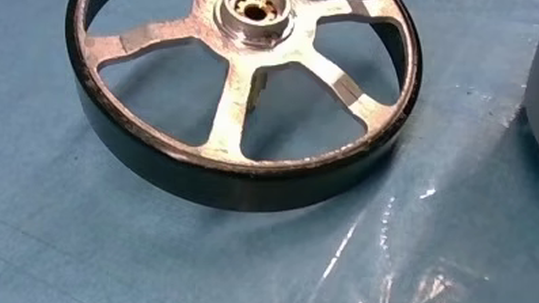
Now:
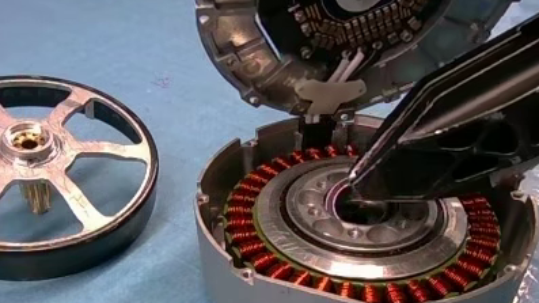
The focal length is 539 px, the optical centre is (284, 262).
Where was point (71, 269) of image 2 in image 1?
[342, 185]
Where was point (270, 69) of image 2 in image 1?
out of view
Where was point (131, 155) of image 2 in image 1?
[377, 14]
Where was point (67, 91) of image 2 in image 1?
out of view
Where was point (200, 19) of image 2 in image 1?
out of view
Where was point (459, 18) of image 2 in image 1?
out of view
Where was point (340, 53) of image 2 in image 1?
out of view
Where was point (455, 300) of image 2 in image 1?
out of view
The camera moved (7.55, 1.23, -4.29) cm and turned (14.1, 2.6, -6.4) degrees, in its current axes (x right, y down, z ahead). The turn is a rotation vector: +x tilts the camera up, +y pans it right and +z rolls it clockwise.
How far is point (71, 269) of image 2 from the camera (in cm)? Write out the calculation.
In image 1: (342, 185)
Lens distortion: small
Without the rotation = (342, 185) rotated by (-14.1, -2.6, 6.4) degrees = (318, 324)
Parallax in x = 318 - 71 = 247 px
Pixels from centre = 318 - 284 = 34 px
Depth = (focal length * move right - pixels from centre * move ahead) / parallax = (539 * 7.55 - 34 * (-4.29)) / 247 = (4069.45 - (-145.86)) / 247 = 4215.31 / 247 = 17.1 cm
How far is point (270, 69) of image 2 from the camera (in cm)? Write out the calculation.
In image 1: out of view, so can't triangulate
Depth by eye: about 16.3 cm
